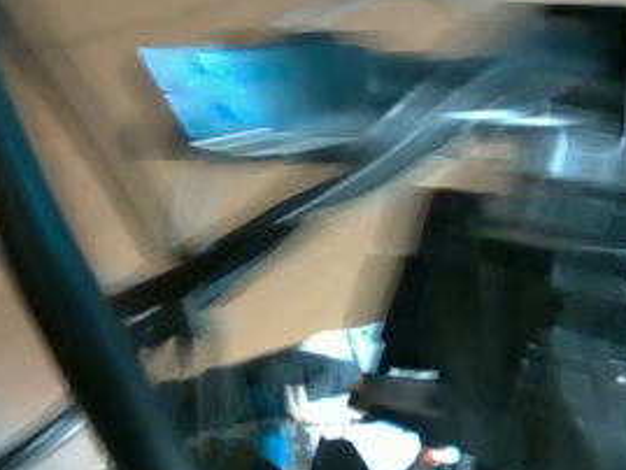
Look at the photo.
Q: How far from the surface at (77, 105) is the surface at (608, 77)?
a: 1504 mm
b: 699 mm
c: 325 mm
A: b
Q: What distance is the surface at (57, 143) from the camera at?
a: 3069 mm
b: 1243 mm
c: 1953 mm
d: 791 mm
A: d
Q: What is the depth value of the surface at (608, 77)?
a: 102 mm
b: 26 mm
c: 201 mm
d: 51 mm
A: c
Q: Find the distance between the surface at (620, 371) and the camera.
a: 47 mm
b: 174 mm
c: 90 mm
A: b
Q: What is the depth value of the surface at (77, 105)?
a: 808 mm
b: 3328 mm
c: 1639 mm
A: a
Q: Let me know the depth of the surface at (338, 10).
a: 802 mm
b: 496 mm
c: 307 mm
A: a
